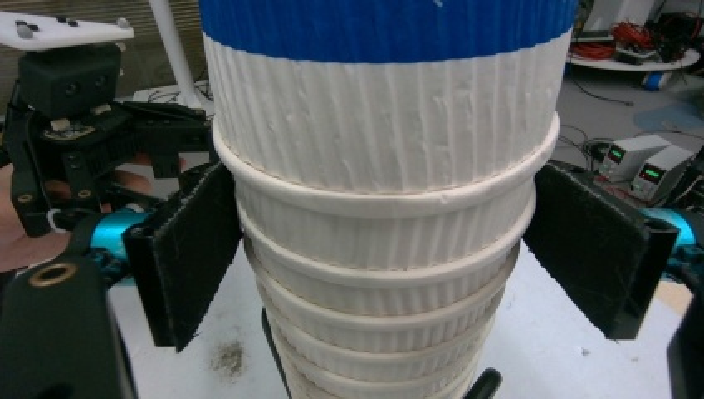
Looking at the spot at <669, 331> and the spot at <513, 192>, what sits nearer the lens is the spot at <513, 192>.
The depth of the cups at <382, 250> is 6.1 centimetres.
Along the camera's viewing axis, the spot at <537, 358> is 26.4 centimetres out.
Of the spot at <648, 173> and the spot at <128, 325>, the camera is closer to the spot at <128, 325>.
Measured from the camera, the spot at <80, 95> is 20.0 centimetres away.
